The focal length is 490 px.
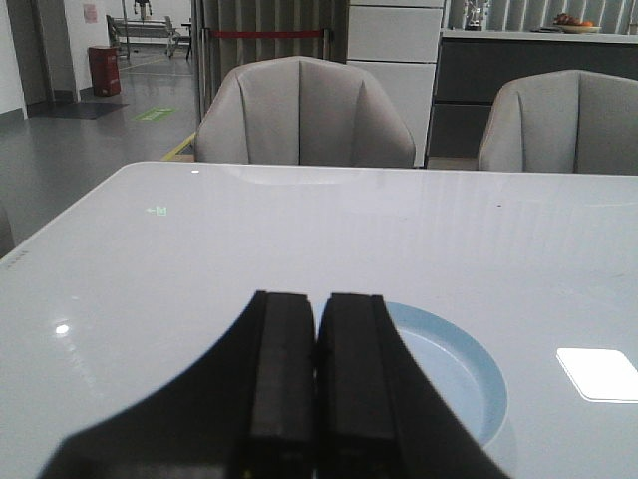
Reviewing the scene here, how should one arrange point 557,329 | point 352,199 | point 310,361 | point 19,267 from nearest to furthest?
point 310,361, point 557,329, point 19,267, point 352,199

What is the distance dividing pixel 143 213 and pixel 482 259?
453mm

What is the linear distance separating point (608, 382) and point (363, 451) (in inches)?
15.36

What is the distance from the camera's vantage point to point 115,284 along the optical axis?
19.80 inches

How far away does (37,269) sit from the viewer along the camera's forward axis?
52.9cm

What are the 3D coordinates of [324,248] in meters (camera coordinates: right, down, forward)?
(0.006, 0.038, 0.587)

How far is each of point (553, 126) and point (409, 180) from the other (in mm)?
431

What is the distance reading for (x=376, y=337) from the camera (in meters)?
0.096

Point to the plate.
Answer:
(454, 369)

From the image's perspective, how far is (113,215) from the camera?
2.205 feet

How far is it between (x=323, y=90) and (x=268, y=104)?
133 mm

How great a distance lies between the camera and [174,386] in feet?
0.254

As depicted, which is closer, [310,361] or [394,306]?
[310,361]

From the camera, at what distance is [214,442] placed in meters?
0.065

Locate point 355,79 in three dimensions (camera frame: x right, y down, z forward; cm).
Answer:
(8.3, -32.1, 114.0)

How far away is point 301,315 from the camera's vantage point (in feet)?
0.339

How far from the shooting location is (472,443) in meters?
0.071

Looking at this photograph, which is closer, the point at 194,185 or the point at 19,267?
the point at 19,267
